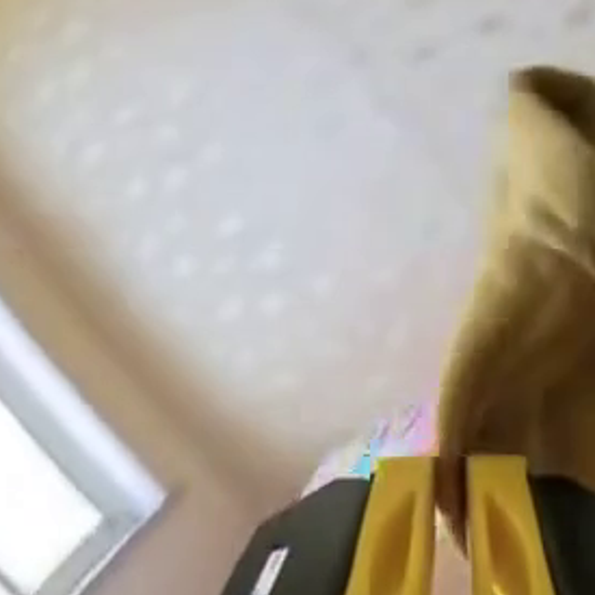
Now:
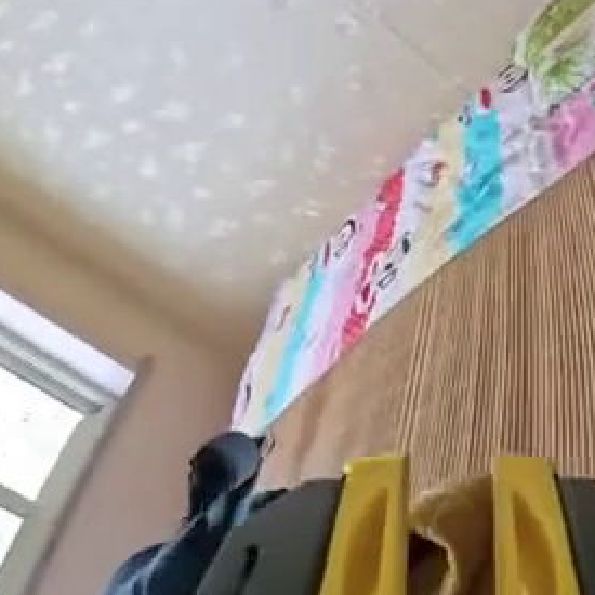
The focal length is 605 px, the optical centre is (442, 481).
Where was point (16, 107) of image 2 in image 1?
[121, 204]
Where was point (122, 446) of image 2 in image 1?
[133, 567]
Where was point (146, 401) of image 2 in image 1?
[167, 529]
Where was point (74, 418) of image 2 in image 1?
[92, 522]
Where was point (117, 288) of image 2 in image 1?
[168, 411]
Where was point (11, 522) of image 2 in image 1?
out of view
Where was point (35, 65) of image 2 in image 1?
[151, 172]
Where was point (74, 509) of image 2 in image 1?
out of view
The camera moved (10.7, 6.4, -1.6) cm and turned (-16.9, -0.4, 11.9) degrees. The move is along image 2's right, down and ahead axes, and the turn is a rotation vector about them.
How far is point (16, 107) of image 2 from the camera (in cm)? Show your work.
Match in image 1: (121, 204)
Lens distortion: too large to triangulate
Depth ≈ 150.6 cm
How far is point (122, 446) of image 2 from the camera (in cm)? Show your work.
Match in image 1: (133, 567)
Lens distortion: too large to triangulate
Depth ≈ 190.6 cm
